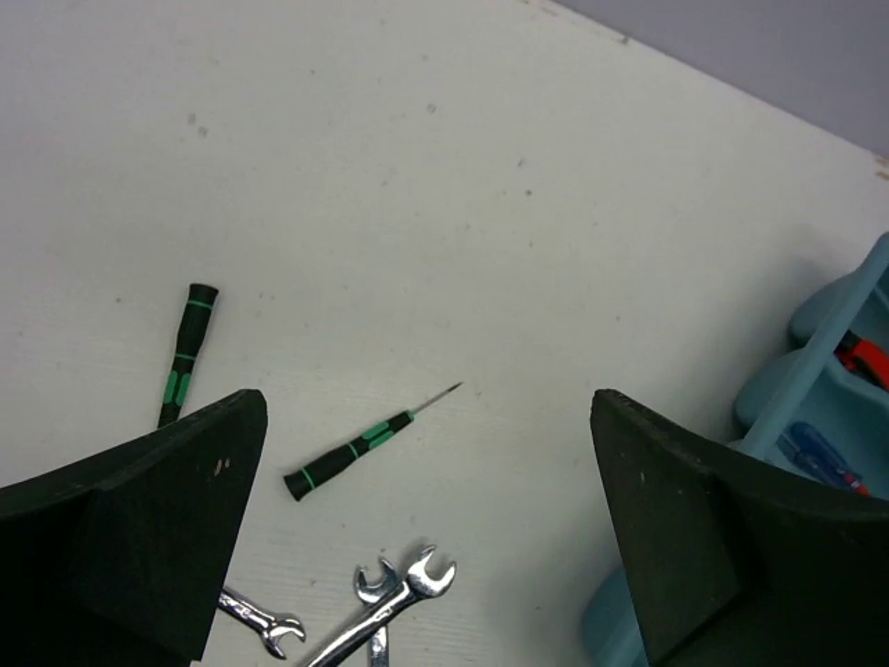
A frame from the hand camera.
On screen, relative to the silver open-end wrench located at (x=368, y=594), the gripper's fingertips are higher.
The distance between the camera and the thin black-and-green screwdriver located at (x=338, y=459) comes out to 36 cm.
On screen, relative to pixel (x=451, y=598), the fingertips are higher.
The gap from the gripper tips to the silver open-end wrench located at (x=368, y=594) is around 27 cm.
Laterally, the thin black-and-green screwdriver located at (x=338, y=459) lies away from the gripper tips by 7 cm to the left.
